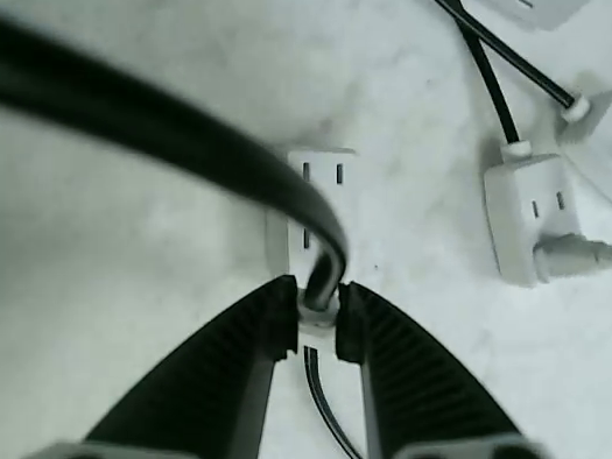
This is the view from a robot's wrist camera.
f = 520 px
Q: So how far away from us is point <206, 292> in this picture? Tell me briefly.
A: The z-distance from the camera to point <206, 292> is 18.4 centimeters.
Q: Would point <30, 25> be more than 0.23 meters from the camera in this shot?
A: no
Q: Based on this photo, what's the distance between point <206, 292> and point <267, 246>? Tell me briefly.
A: As the crow flies, point <206, 292> to point <267, 246> is 2.6 centimeters.
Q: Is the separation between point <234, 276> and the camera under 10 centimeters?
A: no
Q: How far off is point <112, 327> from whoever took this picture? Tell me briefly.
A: Looking through the camera, point <112, 327> is about 17.7 centimeters away.
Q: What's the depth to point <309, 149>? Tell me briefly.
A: The distance between the lens and point <309, 149> is 18.9 centimeters.
